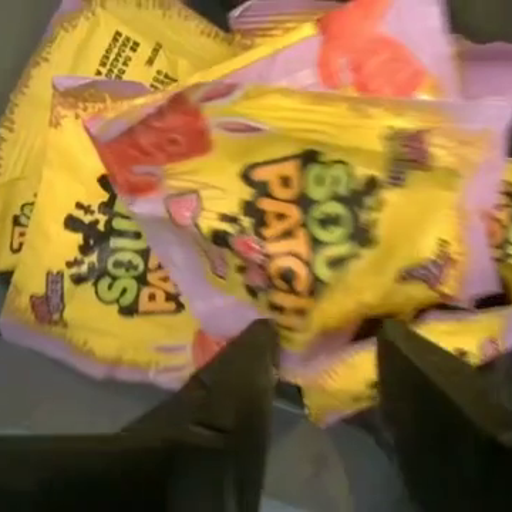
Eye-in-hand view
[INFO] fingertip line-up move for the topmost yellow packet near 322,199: left 0.002 m and up 0.032 m
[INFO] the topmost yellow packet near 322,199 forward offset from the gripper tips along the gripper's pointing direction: 0.005 m
